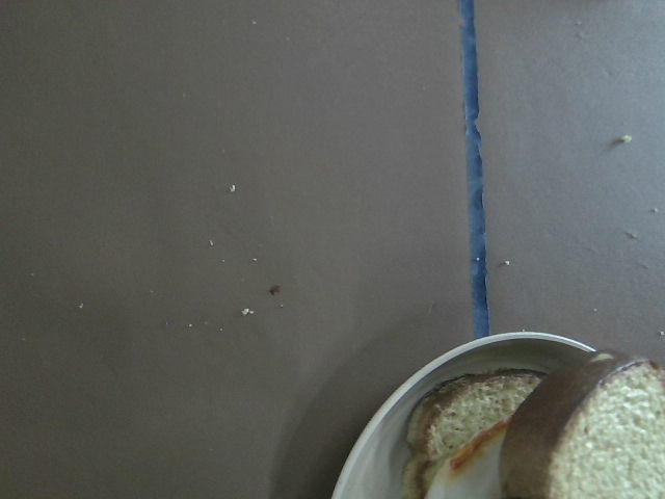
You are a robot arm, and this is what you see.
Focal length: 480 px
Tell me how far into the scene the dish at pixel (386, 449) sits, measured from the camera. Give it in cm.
22.5 centimetres
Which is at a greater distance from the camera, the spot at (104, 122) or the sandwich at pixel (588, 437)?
The spot at (104, 122)
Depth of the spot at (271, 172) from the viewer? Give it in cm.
23.3 centimetres
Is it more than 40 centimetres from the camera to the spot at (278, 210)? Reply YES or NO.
NO
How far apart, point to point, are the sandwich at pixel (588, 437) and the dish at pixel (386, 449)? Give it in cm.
8.9 centimetres
